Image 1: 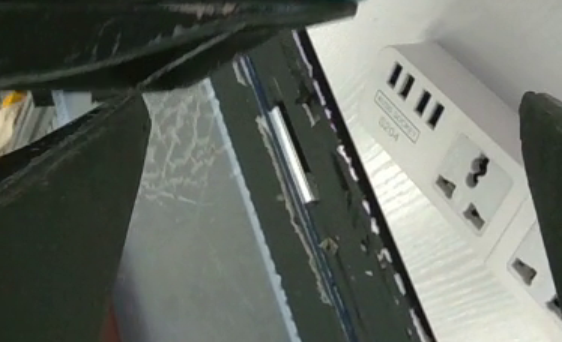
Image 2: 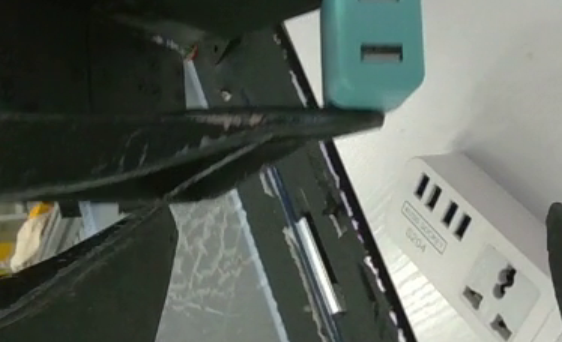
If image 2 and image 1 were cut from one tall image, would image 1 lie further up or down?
down
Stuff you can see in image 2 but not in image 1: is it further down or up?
up
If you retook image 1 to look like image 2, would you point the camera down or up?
up
